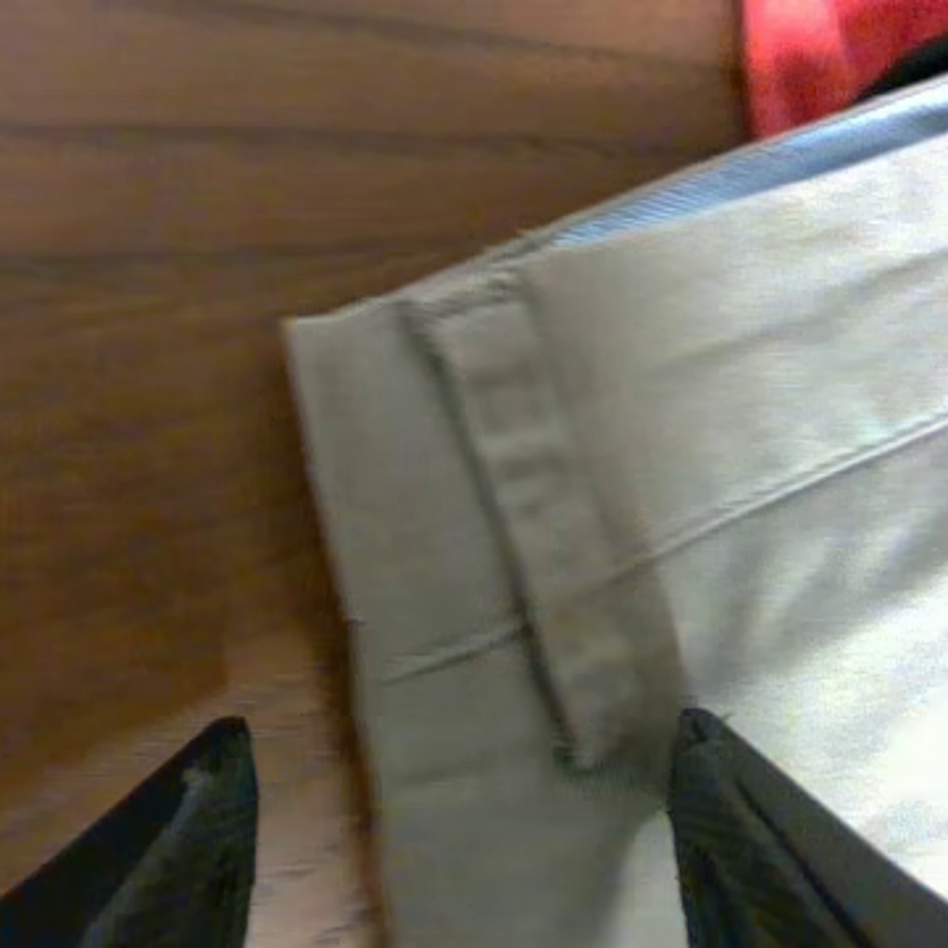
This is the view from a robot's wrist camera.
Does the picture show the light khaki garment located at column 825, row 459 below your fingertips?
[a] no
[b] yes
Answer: a
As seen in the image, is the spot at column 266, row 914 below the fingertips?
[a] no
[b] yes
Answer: b
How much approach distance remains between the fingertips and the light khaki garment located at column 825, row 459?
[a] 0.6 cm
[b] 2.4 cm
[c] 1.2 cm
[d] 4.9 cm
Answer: b
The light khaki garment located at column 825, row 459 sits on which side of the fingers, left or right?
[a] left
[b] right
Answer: b
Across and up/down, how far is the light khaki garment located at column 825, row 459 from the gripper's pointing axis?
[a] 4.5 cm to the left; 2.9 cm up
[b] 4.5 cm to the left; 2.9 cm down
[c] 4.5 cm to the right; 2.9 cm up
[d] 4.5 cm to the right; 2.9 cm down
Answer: c
